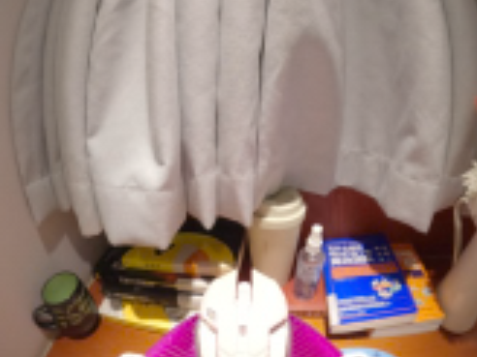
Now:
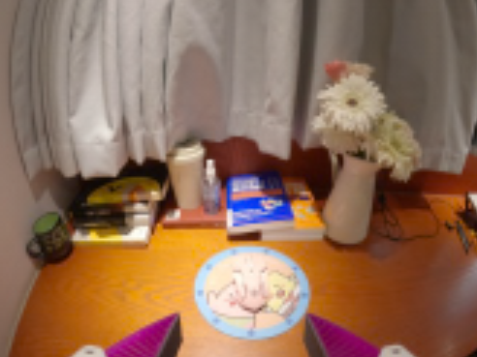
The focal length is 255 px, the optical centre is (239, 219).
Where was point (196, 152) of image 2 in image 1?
[295, 211]
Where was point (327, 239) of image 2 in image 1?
[441, 329]
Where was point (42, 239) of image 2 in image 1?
[53, 311]
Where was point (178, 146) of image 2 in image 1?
[269, 200]
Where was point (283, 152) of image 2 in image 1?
[426, 221]
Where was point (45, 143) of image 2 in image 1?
[59, 173]
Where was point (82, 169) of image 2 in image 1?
[108, 229]
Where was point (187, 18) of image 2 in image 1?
out of view
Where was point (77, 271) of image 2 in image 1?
out of view
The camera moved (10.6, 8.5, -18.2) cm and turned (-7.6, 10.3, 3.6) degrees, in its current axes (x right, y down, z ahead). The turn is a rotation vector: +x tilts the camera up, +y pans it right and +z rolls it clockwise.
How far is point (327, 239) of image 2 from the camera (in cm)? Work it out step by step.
In image 1: (441, 329)
Lens distortion: too large to triangulate
Depth ≈ 58.1 cm
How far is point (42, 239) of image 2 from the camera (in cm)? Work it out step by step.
In image 1: (53, 311)
Lens distortion: too large to triangulate
Depth ≈ 45.0 cm
